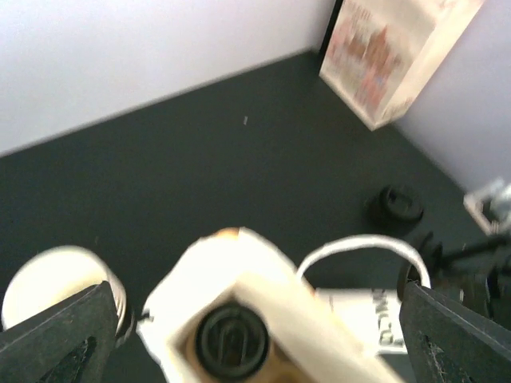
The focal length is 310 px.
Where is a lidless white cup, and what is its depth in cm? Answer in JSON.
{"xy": [62, 270], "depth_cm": 31.6}
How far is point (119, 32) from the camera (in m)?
0.528
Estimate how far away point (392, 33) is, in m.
0.581
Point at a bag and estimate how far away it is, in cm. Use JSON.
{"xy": [387, 47], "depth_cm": 60.2}
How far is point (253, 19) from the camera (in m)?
0.670
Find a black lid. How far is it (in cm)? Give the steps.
Location: (233, 338)
Edges: (198, 359), (265, 326)
Span in pixels = √((265 − 198)² + (359 − 326)²) = 75 px
Physical span ≈ 8.0 cm
Depth = focal length × physical span ÷ span in pixels = 310 × 8.0 ÷ 75 = 33.1 cm
